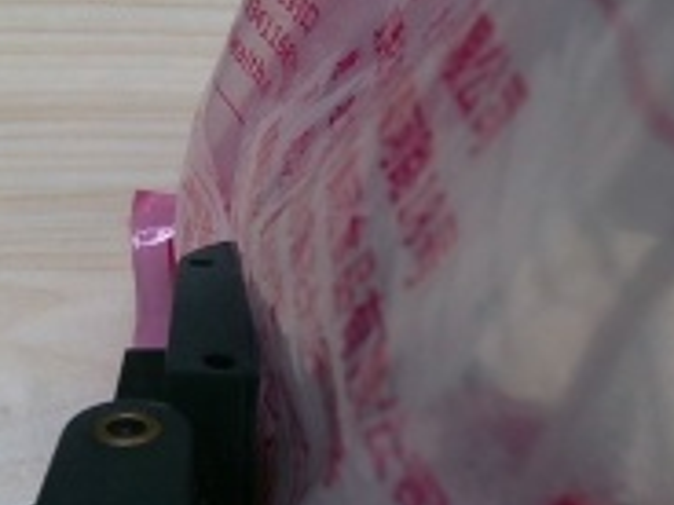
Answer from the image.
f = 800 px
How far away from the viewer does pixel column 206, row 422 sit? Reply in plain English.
Maybe 8.3 cm.
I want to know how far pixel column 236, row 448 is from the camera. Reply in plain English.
Looks like 8.3 cm.
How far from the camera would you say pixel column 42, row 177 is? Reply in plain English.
Approximately 19.2 cm.
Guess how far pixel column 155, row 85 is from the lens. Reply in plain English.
22.3 cm, roughly.
